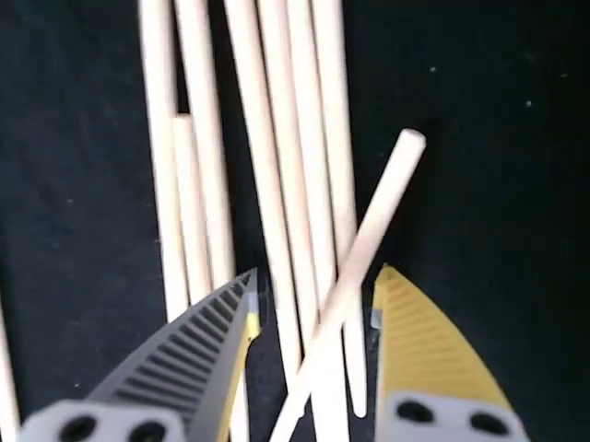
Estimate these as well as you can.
Prompt: Compute the depth of pixel <560, 150> in camera coordinates.
Response: 114 mm.

Prompt: From this vantage point, how far off is pixel <80, 268>?
Response: 140 mm.

Prompt: How far into the scene is pixel <558, 261>, counting from the camera?
Response: 126 mm.

Prompt: Can you tell how far pixel <470, 138> is from the camera?
Response: 114 mm.

Prompt: Report the depth value at pixel <52, 289>.
Response: 144 mm.

